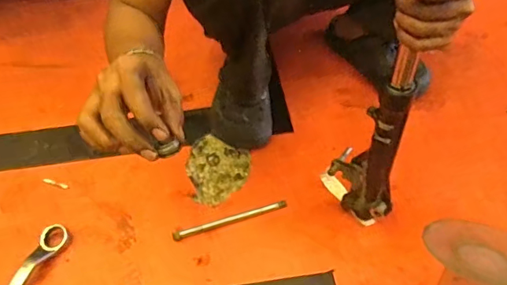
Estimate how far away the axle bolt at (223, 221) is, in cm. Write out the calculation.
Endpoints: (173, 237), (285, 201)
True span ≈ 19.9 cm
Span in pixels = √((285 - 173)² + (237 - 201)²) = 118 px
Focal length ≈ 460 px
Distance = focal length × true span / span in pixels = 460 × 19.9 / 118 = 77.6 cm
